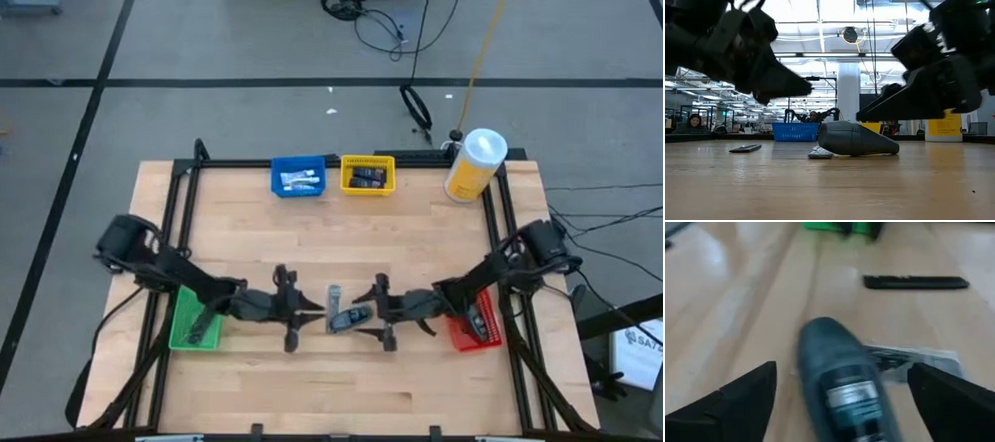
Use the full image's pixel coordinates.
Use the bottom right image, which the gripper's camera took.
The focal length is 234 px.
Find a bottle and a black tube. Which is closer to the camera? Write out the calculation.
Bottle: at (843, 387), depth: about 11.0 cm
Black tube: at (915, 282), depth: about 27.0 cm
Compare the depths: 11.0 < 27.0
Closer to the camera: bottle
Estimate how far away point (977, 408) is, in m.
0.07
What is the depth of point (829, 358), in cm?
12.3
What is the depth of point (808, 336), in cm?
14.0
